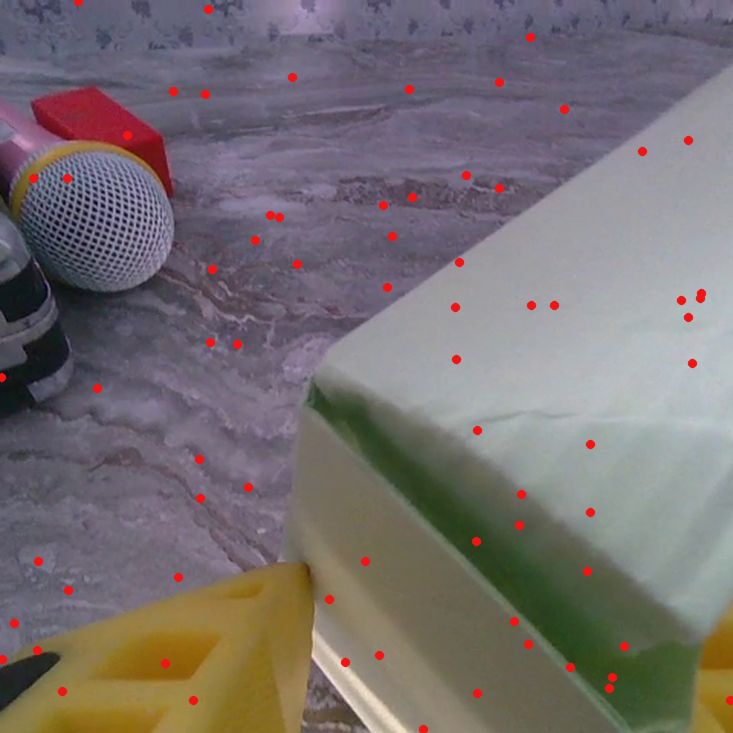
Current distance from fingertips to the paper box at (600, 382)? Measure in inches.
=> 2.0 inches.
